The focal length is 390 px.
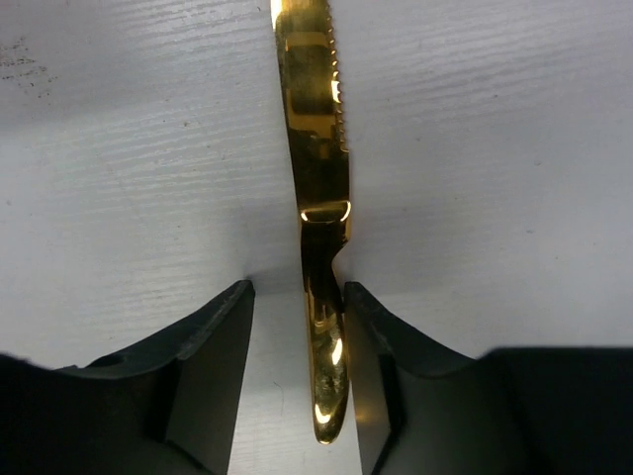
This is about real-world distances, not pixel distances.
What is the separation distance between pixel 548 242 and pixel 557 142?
0.122 feet

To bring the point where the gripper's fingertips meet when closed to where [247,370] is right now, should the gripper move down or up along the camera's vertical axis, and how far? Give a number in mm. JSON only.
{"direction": "down", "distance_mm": 37}

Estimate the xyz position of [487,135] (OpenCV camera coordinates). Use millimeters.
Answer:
(57, -36, 126)

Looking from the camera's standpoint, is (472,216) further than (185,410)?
Yes

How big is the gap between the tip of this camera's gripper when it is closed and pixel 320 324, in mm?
18

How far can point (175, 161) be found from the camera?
12.8 centimetres

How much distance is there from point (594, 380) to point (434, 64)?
0.358 ft

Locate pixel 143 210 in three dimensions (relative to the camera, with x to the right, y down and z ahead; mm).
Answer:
(-59, -12, 135)

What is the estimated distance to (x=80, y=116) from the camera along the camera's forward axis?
0.398ft

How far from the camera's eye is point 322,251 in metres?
0.14

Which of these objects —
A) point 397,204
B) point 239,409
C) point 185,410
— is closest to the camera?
point 185,410

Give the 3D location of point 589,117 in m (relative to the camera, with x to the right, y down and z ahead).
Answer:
(0.090, -0.041, 0.125)

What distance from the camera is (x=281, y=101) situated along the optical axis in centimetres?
12.1

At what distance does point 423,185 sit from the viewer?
0.436 ft

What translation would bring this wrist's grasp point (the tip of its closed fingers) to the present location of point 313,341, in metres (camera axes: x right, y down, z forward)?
(0.006, 0.023, 0.007)

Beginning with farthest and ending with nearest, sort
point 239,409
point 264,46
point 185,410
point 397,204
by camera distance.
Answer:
point 239,409
point 397,204
point 264,46
point 185,410

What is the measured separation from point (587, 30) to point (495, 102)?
0.104ft

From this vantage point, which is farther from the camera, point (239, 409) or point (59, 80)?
point (239, 409)

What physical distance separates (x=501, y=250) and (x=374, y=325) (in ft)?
0.25

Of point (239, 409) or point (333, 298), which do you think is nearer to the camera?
point (333, 298)

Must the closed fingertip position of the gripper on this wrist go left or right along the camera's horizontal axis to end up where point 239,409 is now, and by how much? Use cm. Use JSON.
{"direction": "left", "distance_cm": 2.7}

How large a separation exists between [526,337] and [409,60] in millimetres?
121

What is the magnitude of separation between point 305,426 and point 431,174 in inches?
4.96

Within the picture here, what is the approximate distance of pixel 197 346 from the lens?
3.21 inches

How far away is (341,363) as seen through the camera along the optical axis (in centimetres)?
16.1

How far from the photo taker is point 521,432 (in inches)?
1.14

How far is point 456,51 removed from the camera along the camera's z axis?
0.381 feet
